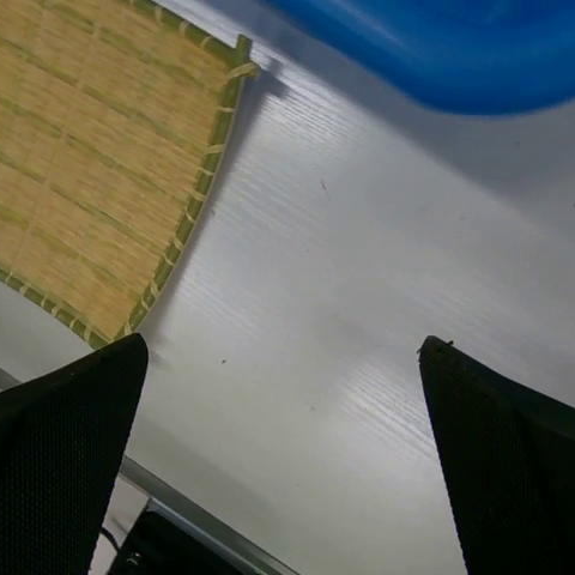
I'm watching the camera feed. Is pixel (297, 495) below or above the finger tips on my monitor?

Below.

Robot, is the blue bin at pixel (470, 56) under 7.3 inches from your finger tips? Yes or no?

Yes.

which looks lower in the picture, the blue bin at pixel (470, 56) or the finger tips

The finger tips.

